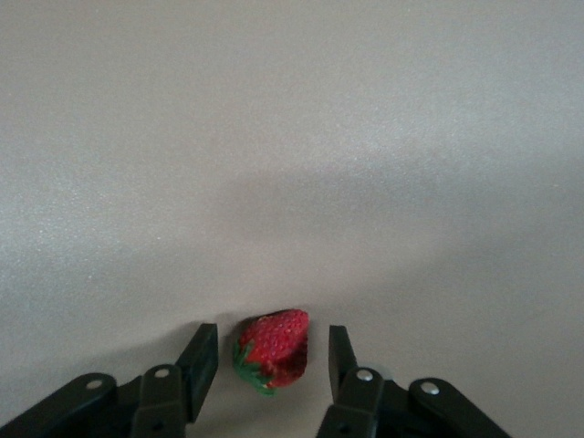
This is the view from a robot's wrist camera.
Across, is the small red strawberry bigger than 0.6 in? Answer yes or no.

Yes

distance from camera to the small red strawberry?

~5.8 in

